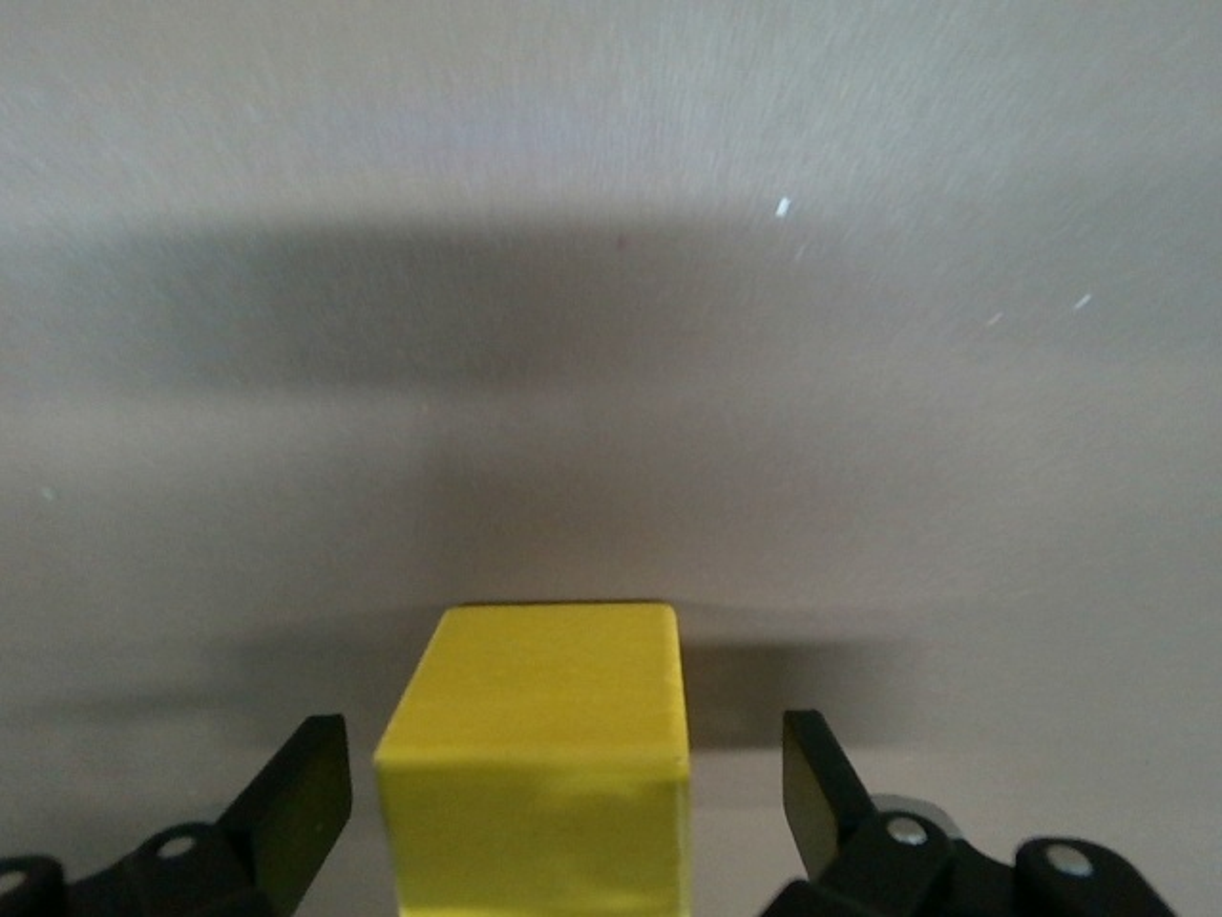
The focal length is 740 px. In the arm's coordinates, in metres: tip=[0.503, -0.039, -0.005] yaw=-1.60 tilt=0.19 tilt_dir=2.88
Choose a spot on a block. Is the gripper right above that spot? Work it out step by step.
Block: pixel (531, 763)
Where the gripper would land: (567, 730)
Error right in the image ~ -0.001 m
Error up in the image ~ 0.025 m, ignoring height (the point only appears below the landing spot because of the viewpoint)
Image right, in the arm's axes = (cos(yaw), sin(yaw)) = (cos(-1.60), sin(-1.60)) = (-0.029, -1.000)
Image up, in the arm's axes = (-sin(yaw), cos(yaw)) = (1.000, -0.029)
Move = error right * image right + error up * image up = -0.001 * (-0.029, -1.000) + 0.025 * (1.000, -0.029) = (0.025, 0.000) m
Goal = tip + move = (0.503, -0.039) + (0.025, 0.000) = (0.528, -0.039) m
Distance to move = sqrt(0.025**2 + 0.000**2) = 0.025 m
Lined up (within 0.02 m)? 0.025 >= 0.02, so no
